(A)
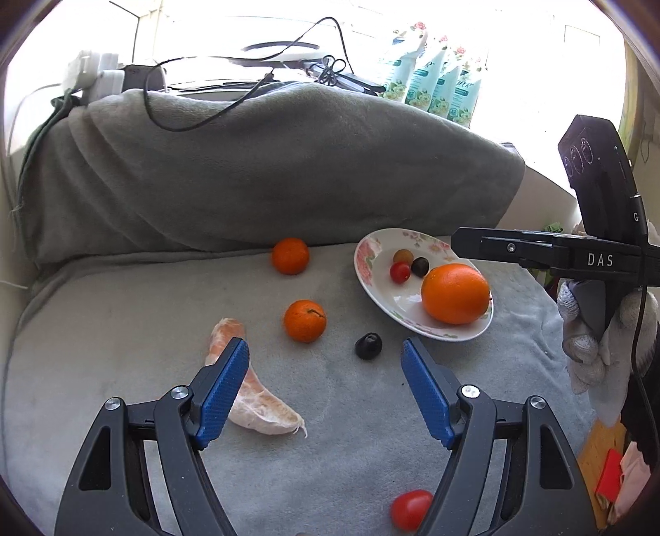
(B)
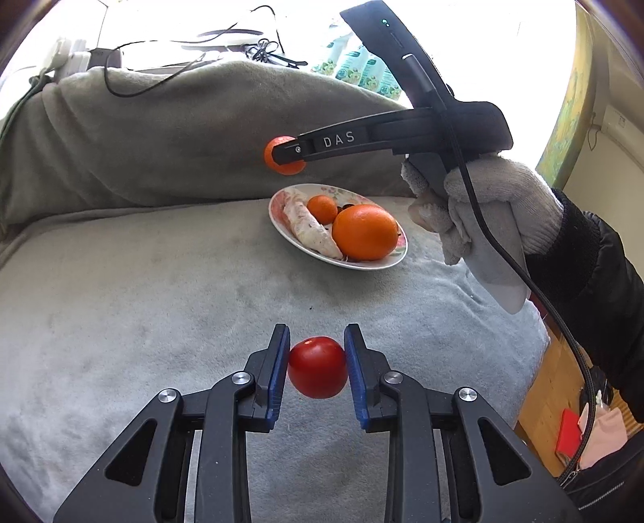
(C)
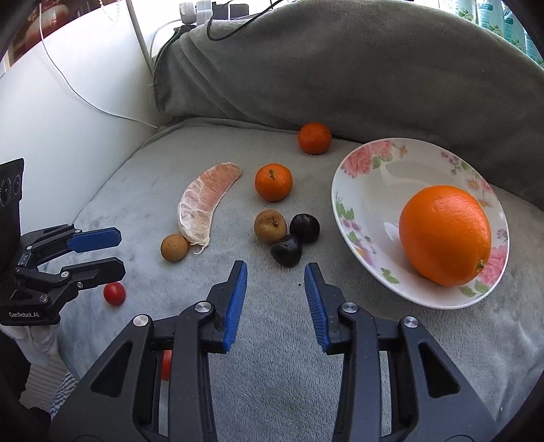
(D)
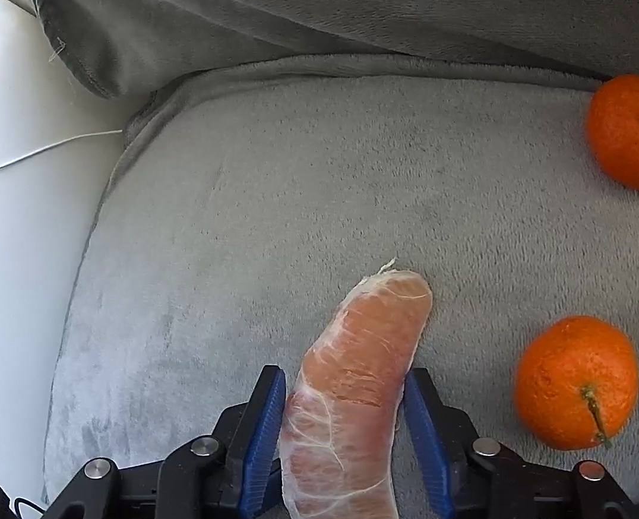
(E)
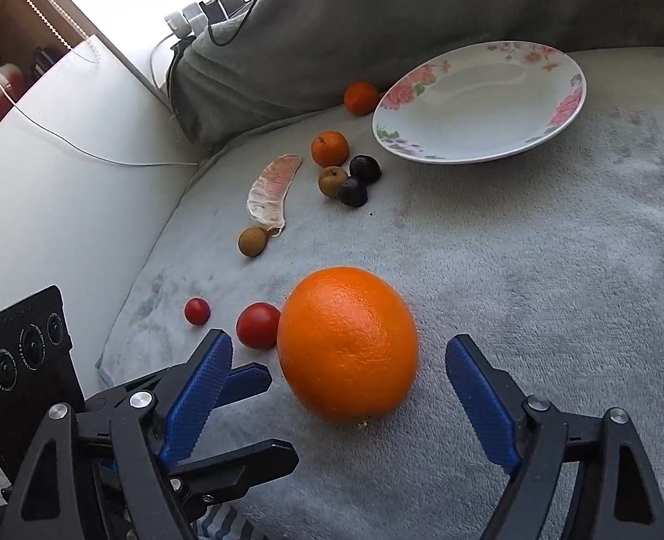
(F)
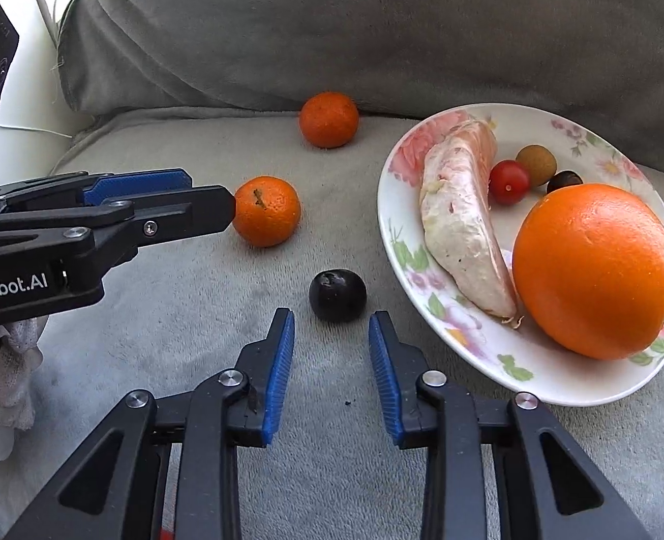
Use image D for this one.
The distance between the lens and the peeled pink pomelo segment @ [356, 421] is 11 cm.
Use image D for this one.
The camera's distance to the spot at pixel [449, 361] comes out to 11 cm.
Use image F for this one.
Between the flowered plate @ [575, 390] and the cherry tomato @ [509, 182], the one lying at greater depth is the cherry tomato.
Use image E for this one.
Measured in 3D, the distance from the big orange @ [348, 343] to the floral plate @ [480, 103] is 23 cm.
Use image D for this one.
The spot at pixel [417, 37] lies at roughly 14 cm from the camera.
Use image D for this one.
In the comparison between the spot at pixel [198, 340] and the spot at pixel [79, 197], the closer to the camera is the spot at pixel [198, 340].
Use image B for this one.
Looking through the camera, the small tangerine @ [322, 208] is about 27 cm away.
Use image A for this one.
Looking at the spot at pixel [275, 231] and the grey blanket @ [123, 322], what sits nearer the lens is the grey blanket @ [123, 322].
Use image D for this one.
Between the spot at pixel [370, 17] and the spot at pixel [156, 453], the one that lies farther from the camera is the spot at pixel [156, 453].
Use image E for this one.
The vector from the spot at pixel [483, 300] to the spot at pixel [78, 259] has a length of 55 cm.
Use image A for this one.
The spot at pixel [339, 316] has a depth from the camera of 25 cm.
